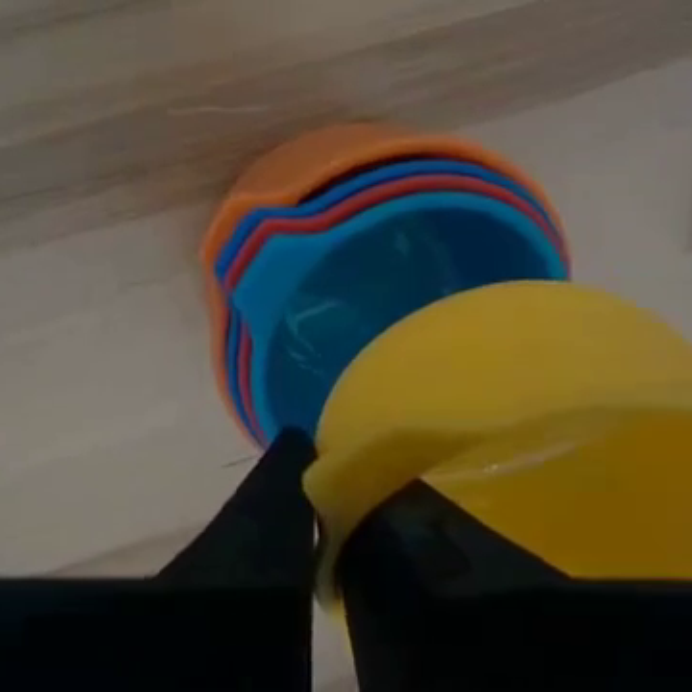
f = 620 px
Tell me whether the yellow measuring cup is above or below the gripper axis in the wrist view, and how far. Answer in cm. up by 2.0
How far back from the lens is the yellow measuring cup (cm)? Number only. 8.6
left or right of the jaws: the yellow measuring cup right
